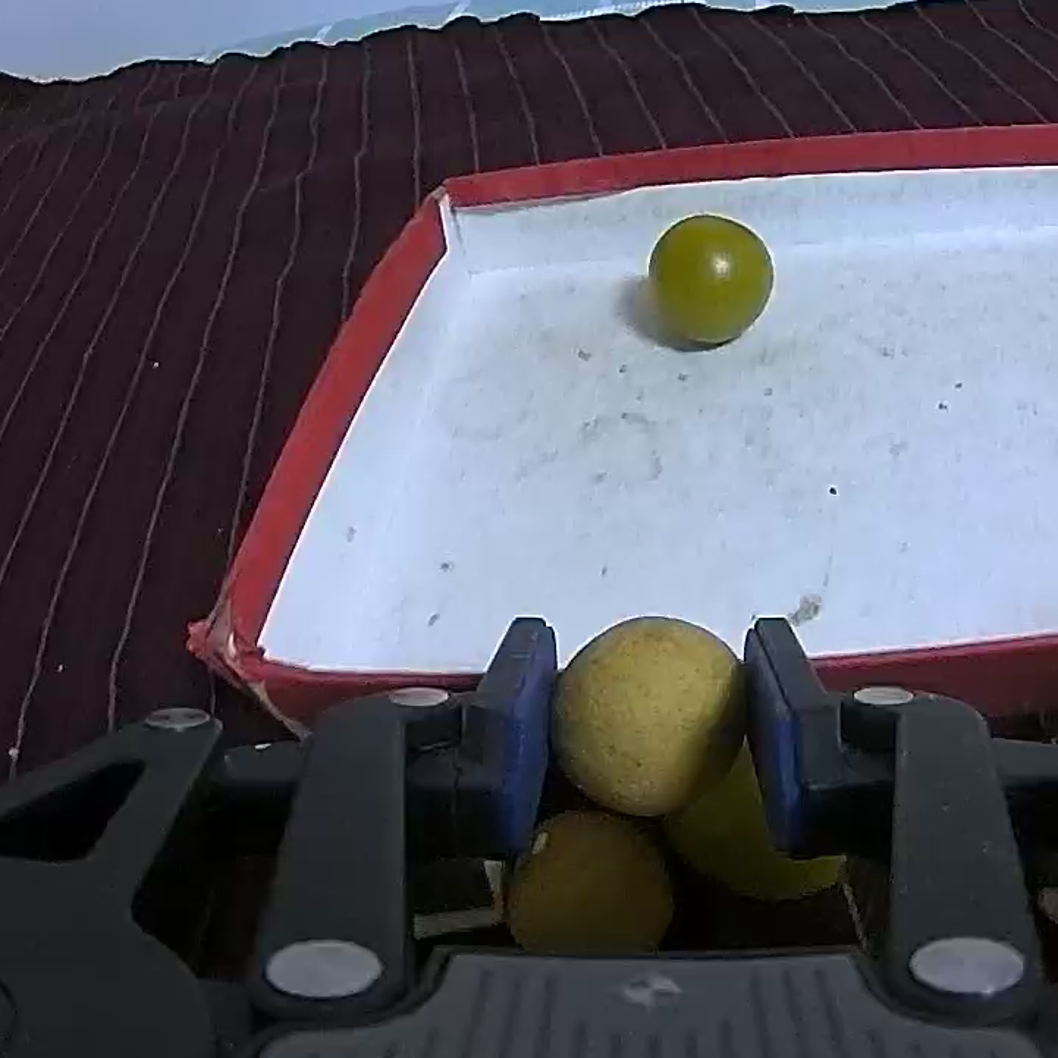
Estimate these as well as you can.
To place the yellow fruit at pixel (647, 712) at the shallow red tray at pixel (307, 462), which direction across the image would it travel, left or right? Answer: left
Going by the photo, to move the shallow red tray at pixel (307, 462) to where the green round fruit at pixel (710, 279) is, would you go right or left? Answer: right
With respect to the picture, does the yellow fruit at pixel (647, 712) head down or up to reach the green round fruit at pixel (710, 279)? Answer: up
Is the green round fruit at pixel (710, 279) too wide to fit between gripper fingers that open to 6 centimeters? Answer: no
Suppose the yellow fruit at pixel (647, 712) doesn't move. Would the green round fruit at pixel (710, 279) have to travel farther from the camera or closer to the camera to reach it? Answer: closer
